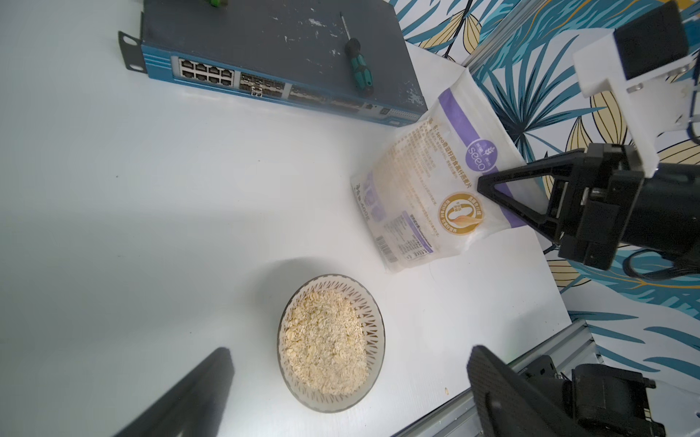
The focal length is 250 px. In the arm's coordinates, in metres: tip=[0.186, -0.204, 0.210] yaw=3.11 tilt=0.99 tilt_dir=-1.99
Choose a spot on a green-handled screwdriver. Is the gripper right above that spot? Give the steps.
Green-handled screwdriver: at (361, 70)
Spot straight below the gripper: (251, 342)
Offset right in the image ≈ 0.096 m
Offset up in the image ≈ 0.360 m
Image right, in the arm's axes = (cos(yaw), sin(yaw)) = (cos(3.11), sin(3.11)) = (-1.000, 0.032)
Image up, in the arm's axes = (-sin(yaw), cos(yaw)) = (-0.032, -1.000)
Move = offset right × image right + offset up × image up = 0.096 × (-1.000, 0.032) + 0.360 × (-0.032, -1.000) = (-0.108, -0.357) m
New position = tip + move = (0.186, -0.204) + (-0.108, -0.357) = (0.078, -0.561) m
Distance to move = √((-0.108)² + (-0.357)²) = 0.373 m
Lined up (within 0.02 m)? 0.373 ≥ 0.02, so no
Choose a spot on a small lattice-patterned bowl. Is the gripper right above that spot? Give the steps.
Small lattice-patterned bowl: at (322, 402)
Spot straight below the gripper: (251, 342)
Offset right in the image ≈ 0.058 m
Offset up in the image ≈ -0.046 m
Image right, in the arm's axes = (cos(yaw), sin(yaw)) = (cos(3.11), sin(3.11)) = (-1.000, 0.032)
Image up, in the arm's axes = (-sin(yaw), cos(yaw)) = (-0.032, -1.000)
Move = offset right × image right + offset up × image up = 0.058 × (-1.000, 0.032) + (-0.046) × (-0.032, -1.000) = (-0.057, 0.048) m
New position = tip + move = (0.186, -0.204) + (-0.057, 0.048) = (0.129, -0.156) m
Distance to move = √((-0.057)² + 0.048²) = 0.075 m
Lined up (within 0.02 m)? 0.075 ≥ 0.02, so no
